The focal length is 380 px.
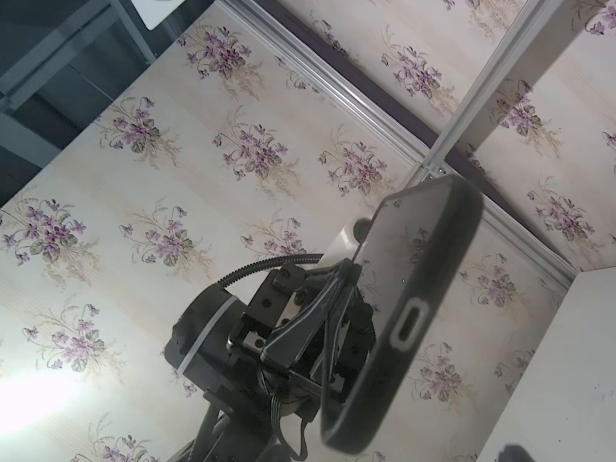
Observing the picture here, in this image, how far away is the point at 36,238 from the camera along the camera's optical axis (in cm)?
79.3

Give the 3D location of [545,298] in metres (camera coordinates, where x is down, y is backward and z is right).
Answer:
(0.136, -0.741, 0.515)

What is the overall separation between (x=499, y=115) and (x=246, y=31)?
55.6 cm

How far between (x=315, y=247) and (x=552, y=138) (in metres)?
0.473

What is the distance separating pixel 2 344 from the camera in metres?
0.760

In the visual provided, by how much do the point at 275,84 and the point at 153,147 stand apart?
0.874 feet

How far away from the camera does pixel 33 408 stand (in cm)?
73.9

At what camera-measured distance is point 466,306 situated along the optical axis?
29.59 inches

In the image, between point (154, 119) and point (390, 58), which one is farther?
point (154, 119)

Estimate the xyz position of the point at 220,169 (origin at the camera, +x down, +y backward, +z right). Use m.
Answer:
(-0.112, -0.820, -0.163)

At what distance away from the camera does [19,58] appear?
246.6 centimetres

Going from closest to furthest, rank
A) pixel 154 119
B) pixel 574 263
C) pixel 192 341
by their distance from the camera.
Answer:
pixel 192 341
pixel 574 263
pixel 154 119

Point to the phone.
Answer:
(411, 309)

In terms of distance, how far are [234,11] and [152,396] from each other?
2.397 ft

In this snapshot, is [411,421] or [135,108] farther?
[135,108]

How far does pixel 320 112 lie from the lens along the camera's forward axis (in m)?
0.838

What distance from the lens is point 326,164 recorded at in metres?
0.818

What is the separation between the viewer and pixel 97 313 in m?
0.768
